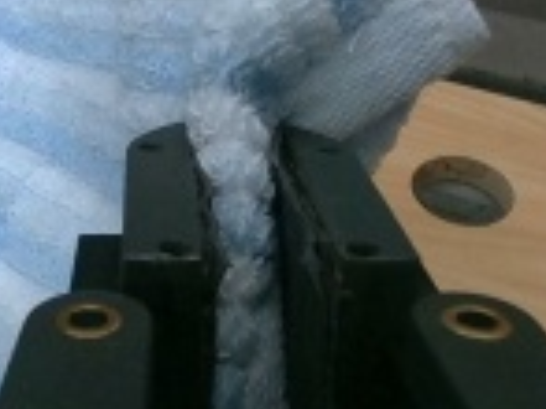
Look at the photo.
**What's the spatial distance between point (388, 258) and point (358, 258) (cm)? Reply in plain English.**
The distance of point (388, 258) from point (358, 258) is about 0.3 cm.

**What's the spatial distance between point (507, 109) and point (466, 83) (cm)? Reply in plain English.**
The distance of point (507, 109) from point (466, 83) is about 102.2 cm.

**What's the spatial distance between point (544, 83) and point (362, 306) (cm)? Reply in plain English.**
The distance of point (544, 83) from point (362, 306) is about 145.2 cm.

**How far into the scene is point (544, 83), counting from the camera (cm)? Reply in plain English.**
The z-distance from the camera to point (544, 83) is 144.2 cm.

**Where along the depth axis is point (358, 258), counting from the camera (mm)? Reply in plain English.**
The depth of point (358, 258) is 78 mm.

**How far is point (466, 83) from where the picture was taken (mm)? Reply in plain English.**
From where the picture was taken, point (466, 83) is about 1452 mm away.

